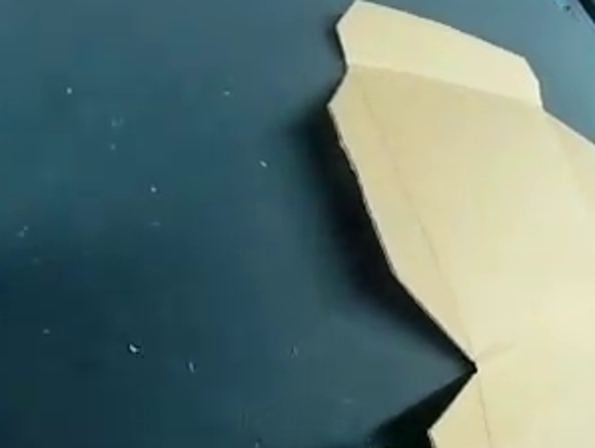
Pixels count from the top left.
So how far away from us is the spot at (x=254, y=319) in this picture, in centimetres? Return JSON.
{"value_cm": 11.7}
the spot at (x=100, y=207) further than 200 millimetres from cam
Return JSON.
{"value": false}
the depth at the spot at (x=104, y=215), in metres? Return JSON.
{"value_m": 0.111}
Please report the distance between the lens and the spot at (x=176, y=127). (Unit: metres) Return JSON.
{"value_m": 0.132}
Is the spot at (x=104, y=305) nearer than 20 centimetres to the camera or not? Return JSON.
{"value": true}
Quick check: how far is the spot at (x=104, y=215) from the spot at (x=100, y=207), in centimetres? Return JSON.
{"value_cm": 0.3}
